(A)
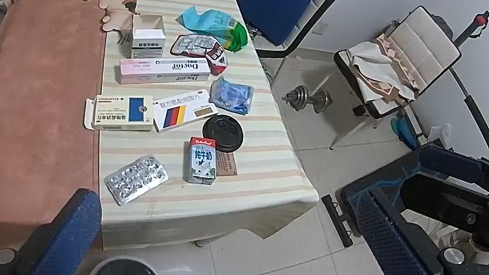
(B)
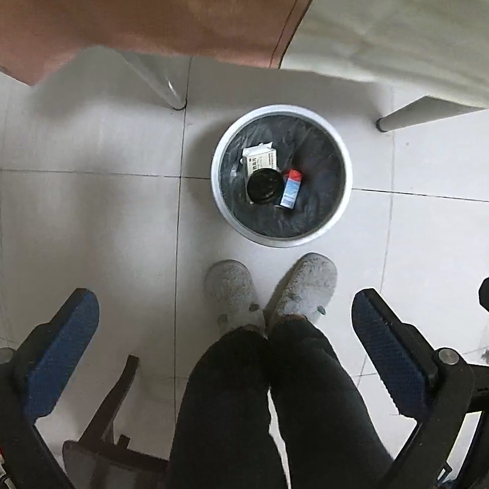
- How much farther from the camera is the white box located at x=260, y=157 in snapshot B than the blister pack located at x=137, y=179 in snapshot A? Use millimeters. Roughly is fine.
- 154 millimetres
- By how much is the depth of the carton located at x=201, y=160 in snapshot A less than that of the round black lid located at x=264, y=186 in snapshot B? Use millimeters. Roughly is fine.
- 127 millimetres
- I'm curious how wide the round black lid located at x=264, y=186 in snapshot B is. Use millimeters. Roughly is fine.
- 86 millimetres
